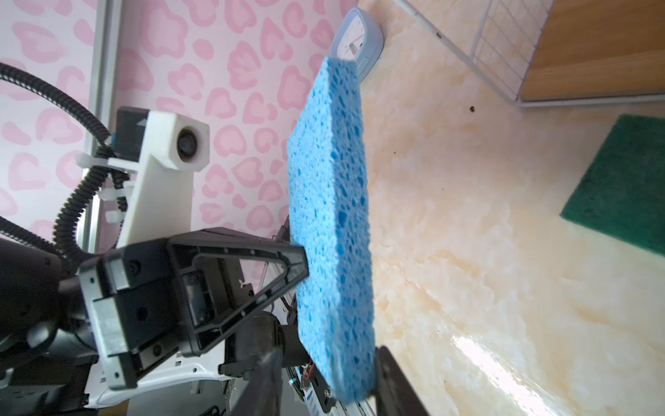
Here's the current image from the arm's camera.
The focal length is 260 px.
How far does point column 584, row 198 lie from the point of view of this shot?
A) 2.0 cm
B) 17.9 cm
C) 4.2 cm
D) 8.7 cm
B) 17.9 cm
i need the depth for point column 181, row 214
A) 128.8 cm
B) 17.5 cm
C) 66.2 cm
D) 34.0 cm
B) 17.5 cm
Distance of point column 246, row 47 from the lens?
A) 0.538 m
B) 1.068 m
A) 0.538 m
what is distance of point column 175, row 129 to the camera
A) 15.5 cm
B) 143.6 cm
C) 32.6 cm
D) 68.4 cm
A) 15.5 cm
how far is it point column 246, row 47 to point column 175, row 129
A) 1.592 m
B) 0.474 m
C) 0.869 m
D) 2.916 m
B) 0.474 m
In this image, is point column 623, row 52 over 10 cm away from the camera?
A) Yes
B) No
A) Yes
